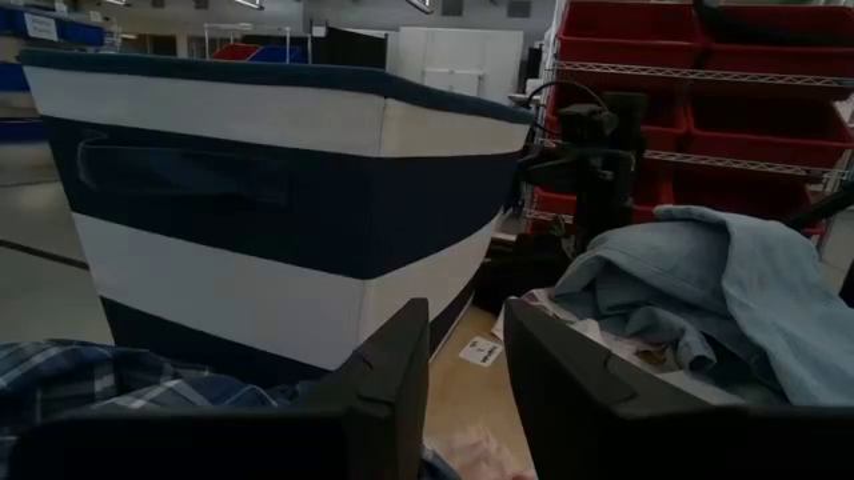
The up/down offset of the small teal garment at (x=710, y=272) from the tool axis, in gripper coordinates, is 0.118 m down.
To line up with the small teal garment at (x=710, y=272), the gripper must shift right.
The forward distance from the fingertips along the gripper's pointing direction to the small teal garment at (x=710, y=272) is 0.300 m.
